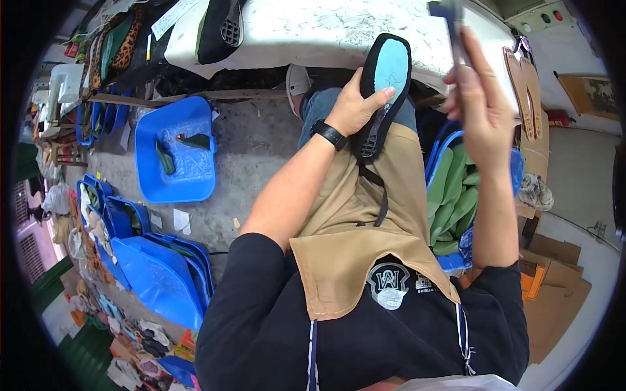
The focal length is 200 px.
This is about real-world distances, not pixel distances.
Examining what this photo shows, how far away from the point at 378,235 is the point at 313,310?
0.499 feet

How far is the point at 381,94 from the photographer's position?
0.926 ft

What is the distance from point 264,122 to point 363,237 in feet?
2.771

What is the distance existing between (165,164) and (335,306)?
120.8 centimetres

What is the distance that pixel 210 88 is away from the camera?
2.750 feet

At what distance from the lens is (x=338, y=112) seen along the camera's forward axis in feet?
1.032

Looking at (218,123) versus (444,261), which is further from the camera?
(218,123)

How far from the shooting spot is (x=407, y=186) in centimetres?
39.0

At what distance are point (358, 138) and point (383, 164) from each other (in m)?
0.077

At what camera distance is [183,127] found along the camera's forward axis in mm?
910

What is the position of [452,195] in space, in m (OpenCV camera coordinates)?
(0.456, 0.016, 0.597)

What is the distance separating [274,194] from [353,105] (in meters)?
0.192

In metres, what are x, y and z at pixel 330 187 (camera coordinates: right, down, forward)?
(0.017, -0.006, 0.400)

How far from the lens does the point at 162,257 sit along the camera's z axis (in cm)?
62.4

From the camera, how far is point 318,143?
0.326 meters

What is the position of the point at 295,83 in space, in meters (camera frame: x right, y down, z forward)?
(-0.105, -0.429, 0.719)

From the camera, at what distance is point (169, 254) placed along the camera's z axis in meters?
0.668

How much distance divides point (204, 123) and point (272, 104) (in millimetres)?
410

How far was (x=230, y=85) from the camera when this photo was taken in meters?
0.821
